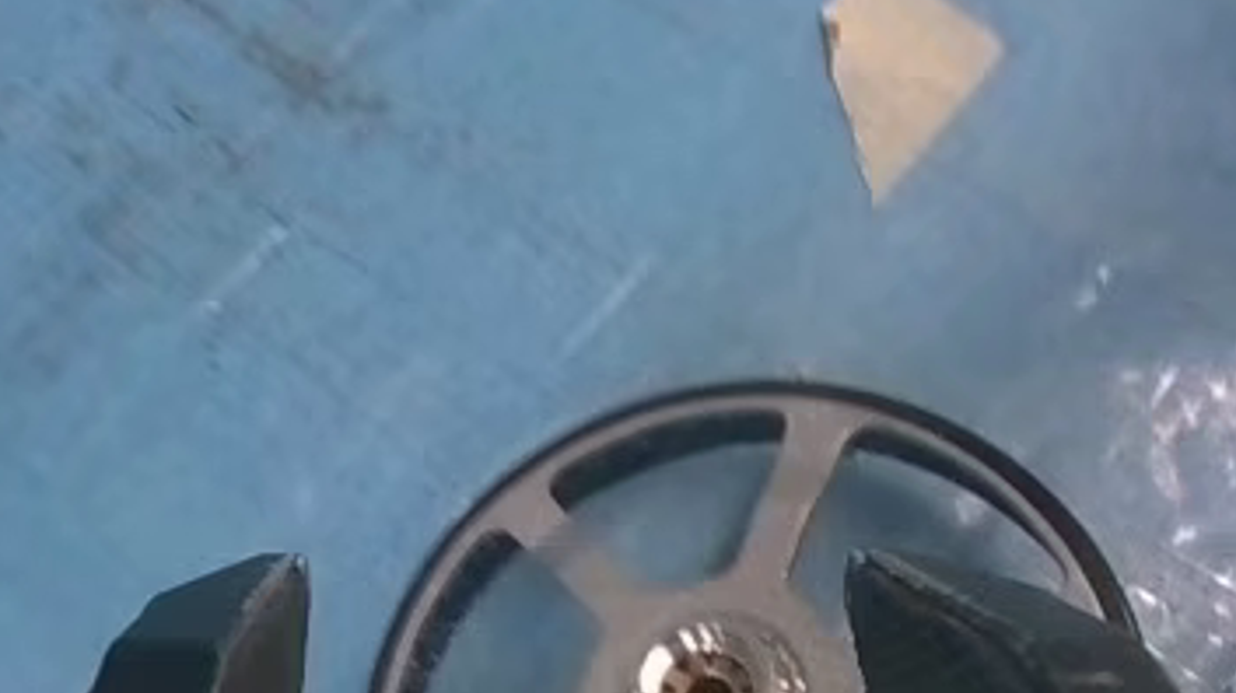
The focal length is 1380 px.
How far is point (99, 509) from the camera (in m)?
0.213
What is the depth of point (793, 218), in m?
0.197
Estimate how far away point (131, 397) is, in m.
0.217
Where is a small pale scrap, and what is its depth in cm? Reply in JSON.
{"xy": [908, 57], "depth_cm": 19.9}
